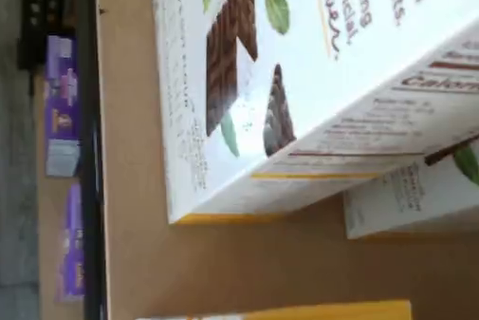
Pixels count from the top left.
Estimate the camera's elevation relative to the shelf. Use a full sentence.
The camera is 10.1 inches above the shelf.

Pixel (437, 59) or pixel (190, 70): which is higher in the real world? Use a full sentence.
The one that's higher is pixel (437, 59).

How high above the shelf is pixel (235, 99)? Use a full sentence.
Pixel (235, 99) is 3.8 inches above the shelf.

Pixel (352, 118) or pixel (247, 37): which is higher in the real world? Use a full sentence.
The one that's higher is pixel (352, 118).

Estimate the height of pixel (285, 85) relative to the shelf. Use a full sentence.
Pixel (285, 85) is 5.1 inches above the shelf.

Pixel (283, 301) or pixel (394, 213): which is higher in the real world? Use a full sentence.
Of pixel (283, 301) and pixel (394, 213), pixel (394, 213) is higher.

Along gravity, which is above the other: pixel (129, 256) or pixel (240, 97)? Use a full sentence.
Of pixel (129, 256) and pixel (240, 97), pixel (240, 97) is higher.

